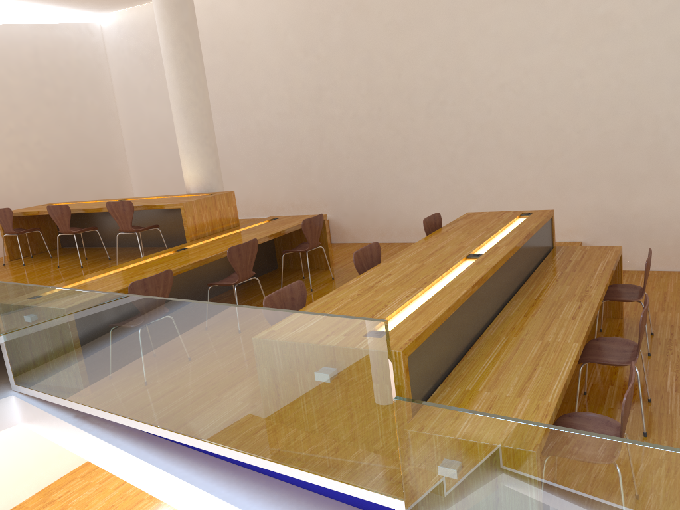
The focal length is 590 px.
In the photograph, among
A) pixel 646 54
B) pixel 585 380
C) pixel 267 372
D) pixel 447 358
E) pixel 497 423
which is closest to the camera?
pixel 497 423

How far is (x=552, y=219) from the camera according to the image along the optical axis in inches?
197

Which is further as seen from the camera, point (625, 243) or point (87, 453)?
point (625, 243)

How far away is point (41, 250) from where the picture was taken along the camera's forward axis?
25.3ft

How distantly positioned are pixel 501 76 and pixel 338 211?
2641 millimetres

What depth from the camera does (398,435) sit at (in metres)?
2.33

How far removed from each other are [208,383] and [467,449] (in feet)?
4.49

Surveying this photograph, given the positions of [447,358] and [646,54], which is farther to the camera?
[646,54]

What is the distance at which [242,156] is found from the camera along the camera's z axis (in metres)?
8.33

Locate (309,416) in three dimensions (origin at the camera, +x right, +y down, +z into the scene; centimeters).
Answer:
(-14, 71, 259)

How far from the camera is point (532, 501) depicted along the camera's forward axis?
81.2 inches

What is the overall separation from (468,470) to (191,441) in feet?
5.24

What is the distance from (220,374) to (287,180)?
5413 mm

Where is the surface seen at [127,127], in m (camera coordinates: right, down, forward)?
(-3.36, -2.01, 9.33)

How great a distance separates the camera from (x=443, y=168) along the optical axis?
690cm

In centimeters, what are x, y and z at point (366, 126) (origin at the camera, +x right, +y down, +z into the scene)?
(33, -158, 726)

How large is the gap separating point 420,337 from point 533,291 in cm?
167

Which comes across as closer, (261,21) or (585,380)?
(585,380)

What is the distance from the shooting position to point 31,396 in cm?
414

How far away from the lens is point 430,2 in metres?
6.51

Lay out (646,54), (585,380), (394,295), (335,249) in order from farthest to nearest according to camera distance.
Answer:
1. (335,249)
2. (646,54)
3. (585,380)
4. (394,295)

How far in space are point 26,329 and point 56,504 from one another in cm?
520

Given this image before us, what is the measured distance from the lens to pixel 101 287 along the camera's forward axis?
4.19m
